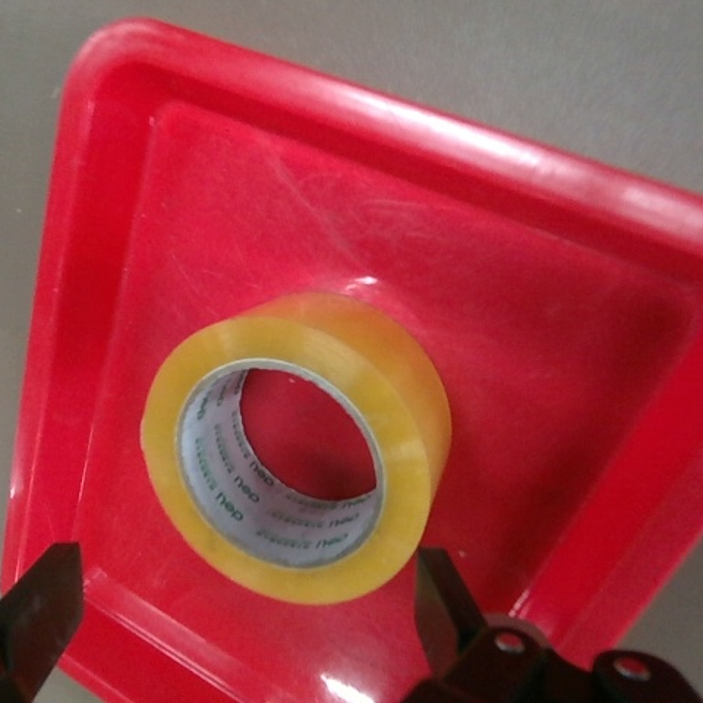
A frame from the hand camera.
Q: Where in the image do you see the tape, and how far from the camera (in metres)? If something is missing from the image, reply skip.
A: x=296, y=466, 0.26 metres
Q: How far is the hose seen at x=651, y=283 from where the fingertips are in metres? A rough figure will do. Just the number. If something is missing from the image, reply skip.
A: skip
